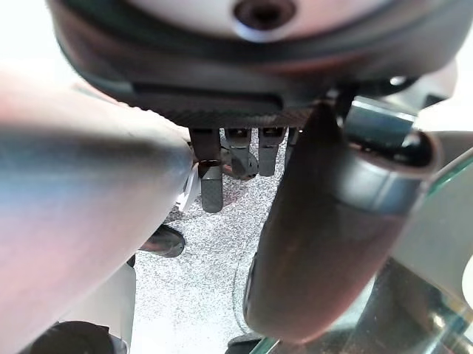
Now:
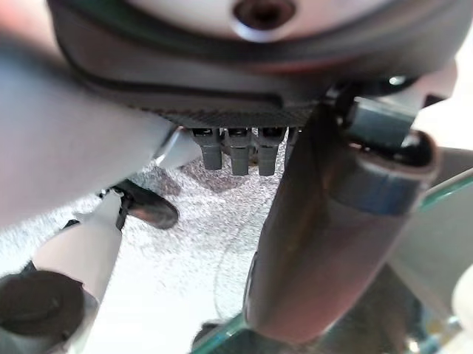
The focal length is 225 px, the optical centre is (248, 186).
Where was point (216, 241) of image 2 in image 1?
[226, 258]
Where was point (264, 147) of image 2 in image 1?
on the gripper
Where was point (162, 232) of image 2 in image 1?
[172, 260]
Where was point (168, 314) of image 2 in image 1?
[192, 340]
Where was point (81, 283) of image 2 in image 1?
[107, 328]
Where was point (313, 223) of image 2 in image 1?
on the gripper
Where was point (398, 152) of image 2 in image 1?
on the gripper
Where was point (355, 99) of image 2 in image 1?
on the gripper
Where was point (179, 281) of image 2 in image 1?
[198, 305]
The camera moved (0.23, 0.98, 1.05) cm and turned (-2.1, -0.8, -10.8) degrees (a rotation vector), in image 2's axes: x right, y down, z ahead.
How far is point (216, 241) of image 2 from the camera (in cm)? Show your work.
Same point in image 1: (226, 258)
Lens distortion: small
Corrected for the turn = (226, 258) rotated by (2.1, 0.8, 10.8) degrees = (217, 244)
Parallax in y = 244 − 241 = 3 px, too small to triangulate
Estimated depth ≈ 58.4 cm
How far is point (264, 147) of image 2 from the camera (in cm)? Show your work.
Same point in image 1: it moves with the camera, so can't triangulate
Estimated depth ≈ 13.9 cm
